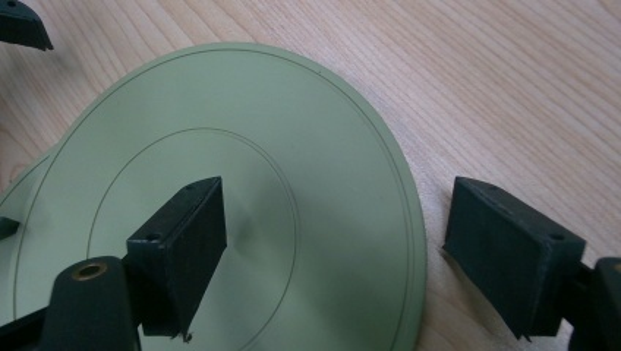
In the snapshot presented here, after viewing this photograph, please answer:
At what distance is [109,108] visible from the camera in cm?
13.8

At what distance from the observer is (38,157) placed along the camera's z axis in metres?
0.14

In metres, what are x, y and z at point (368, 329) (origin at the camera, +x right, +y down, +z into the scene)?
(0.019, 0.048, 0.099)

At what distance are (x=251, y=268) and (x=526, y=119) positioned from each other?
4.30 inches

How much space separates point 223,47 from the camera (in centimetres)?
13.8

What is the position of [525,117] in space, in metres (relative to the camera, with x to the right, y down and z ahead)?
(0.075, -0.020, 0.110)

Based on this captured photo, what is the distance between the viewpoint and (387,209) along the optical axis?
0.11 m

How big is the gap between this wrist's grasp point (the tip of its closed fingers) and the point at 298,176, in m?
0.02

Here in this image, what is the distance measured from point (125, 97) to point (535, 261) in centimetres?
15.5

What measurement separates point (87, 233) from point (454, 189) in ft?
0.45

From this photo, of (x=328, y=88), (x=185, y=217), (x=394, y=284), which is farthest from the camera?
(x=328, y=88)

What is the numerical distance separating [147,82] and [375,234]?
0.12 metres

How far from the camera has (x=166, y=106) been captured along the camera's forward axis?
0.13 m

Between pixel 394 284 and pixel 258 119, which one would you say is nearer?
pixel 394 284

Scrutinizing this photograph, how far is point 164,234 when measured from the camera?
6.5 cm

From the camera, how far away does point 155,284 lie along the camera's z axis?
6.3 centimetres

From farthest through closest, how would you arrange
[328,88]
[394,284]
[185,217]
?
[328,88]
[394,284]
[185,217]

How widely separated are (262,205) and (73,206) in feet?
0.27

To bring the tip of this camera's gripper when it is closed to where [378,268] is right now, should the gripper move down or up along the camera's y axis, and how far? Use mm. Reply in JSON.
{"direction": "down", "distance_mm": 22}

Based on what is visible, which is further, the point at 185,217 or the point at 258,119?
the point at 258,119

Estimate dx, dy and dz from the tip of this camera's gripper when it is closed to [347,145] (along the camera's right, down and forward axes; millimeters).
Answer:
(5, -19, 3)

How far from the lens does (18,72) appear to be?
18.1 cm

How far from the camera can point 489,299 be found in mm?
76

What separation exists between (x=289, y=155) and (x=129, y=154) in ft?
0.23

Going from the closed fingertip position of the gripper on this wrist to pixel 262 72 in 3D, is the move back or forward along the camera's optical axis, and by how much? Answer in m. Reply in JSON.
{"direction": "forward", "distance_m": 0.019}

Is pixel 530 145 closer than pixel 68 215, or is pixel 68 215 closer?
pixel 530 145

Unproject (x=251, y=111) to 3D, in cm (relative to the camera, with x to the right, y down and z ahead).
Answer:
(-2.3, -2.6, 12.6)
